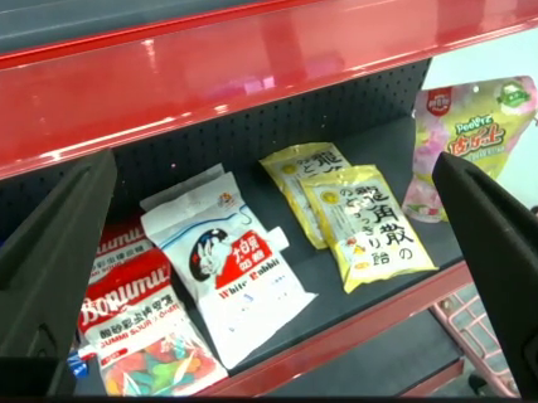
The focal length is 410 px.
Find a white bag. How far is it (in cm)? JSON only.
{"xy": [217, 244], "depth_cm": 53.0}
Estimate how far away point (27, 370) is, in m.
0.06
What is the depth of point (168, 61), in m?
0.16
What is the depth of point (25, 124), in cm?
14.7
